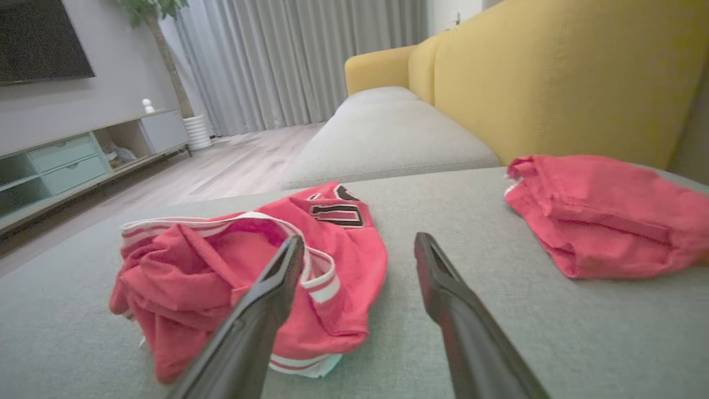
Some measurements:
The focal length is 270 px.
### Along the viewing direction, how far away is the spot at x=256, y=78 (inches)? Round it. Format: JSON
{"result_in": 137}

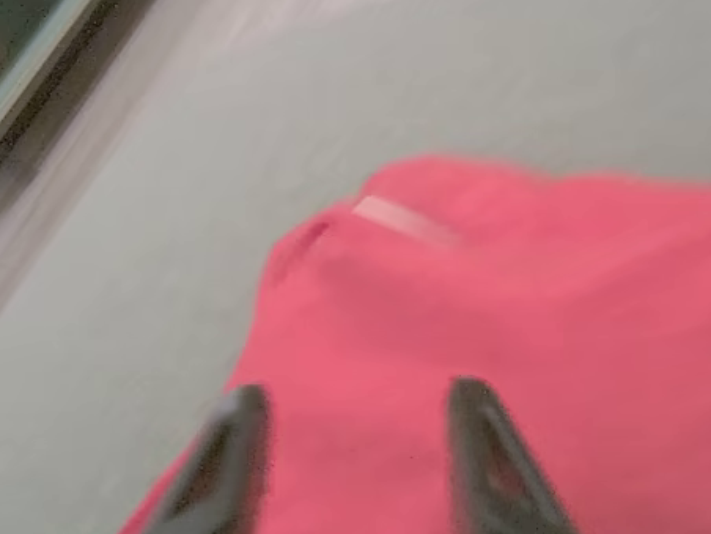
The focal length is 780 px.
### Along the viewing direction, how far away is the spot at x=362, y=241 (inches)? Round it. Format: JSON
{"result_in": 9}

